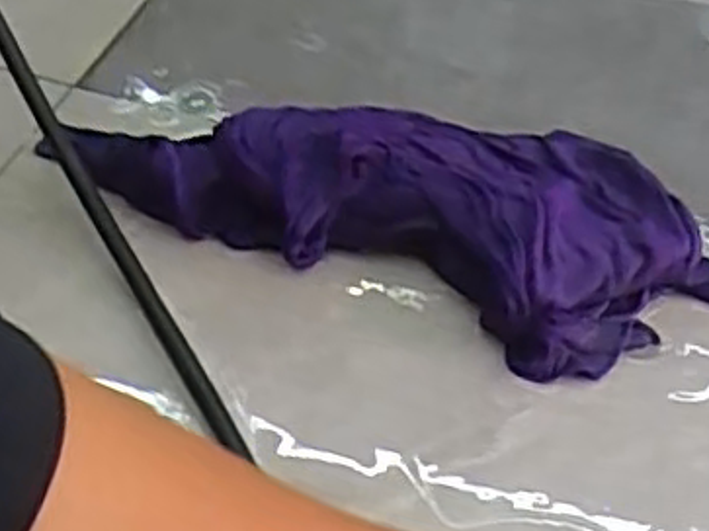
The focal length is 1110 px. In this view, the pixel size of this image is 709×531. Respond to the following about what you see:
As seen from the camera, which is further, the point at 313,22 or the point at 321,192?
the point at 313,22

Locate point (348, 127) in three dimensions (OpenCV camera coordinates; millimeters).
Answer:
(-3, -111, 926)

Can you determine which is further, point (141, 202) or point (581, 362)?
point (141, 202)

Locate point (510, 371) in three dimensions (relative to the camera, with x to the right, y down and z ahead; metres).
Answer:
(0.117, 0.079, 0.820)

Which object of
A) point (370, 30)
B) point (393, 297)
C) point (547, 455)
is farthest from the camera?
point (370, 30)

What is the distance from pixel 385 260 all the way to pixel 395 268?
12mm

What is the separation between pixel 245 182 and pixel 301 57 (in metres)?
0.29

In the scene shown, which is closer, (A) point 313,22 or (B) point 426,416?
(B) point 426,416

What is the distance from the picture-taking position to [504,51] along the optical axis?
118.6cm

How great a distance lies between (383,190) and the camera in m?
0.90

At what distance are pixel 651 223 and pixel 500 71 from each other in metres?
0.34

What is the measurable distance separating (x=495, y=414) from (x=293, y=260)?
8.44 inches

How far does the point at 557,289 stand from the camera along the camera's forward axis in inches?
32.88

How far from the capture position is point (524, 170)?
0.95 metres

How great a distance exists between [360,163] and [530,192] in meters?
0.14

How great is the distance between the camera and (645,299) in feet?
2.83

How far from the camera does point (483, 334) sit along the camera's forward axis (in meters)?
0.84

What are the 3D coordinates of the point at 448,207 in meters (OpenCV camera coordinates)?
(0.075, -0.045, 0.886)

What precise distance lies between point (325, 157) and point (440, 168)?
95 millimetres

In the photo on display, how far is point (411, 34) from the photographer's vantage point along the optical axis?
116.8 centimetres

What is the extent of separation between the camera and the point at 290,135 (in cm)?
92.9

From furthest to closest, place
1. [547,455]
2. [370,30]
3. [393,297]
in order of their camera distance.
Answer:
[370,30]
[393,297]
[547,455]

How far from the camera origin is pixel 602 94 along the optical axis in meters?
1.21
